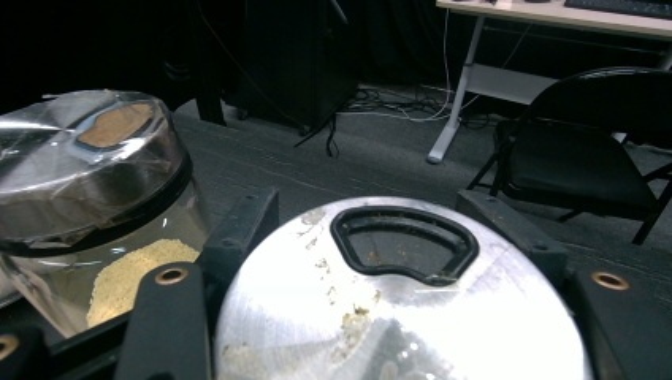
Straight-line distance, the metal lid @ (397,301) to point (208,100)?
Answer: Close to 166.2 cm.
Along the viewing direction, how far away is point (208,100)?
Answer: 155.8 cm.
From the camera, how far is the metal lid @ (397,301)?
Answer: The camera is 6.1 cm from the metal lid @ (397,301).
is point (390,293) nearer to camera compared to point (555,157)
(Y/N)
Answer: Y
Under 20 cm from the camera, point (103,293)? (Y/N)
Answer: Y
